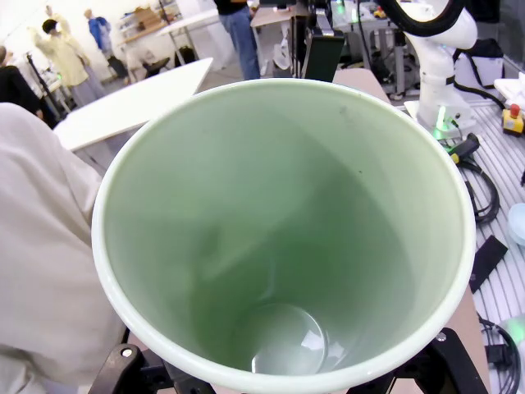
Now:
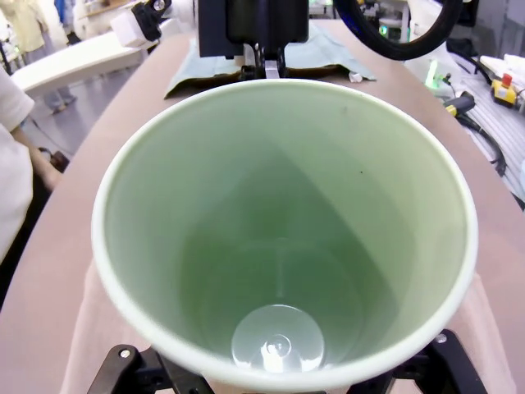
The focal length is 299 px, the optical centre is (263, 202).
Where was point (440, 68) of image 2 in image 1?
[449, 111]
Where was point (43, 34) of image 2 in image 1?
[85, 67]
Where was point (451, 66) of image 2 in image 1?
[460, 106]
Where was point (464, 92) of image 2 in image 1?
[470, 134]
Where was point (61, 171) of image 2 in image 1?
hidden
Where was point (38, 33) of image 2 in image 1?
[81, 67]
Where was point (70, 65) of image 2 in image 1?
[125, 119]
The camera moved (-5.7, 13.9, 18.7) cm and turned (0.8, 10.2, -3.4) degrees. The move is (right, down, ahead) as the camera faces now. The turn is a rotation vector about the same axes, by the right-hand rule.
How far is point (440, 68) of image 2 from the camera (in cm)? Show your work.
Same point in image 1: (449, 111)
Lens distortion: too large to triangulate
Depth ≈ 69.0 cm
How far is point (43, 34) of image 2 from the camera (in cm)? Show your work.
Same point in image 1: (85, 67)
Lens distortion: too large to triangulate
Depth ≈ 198.0 cm
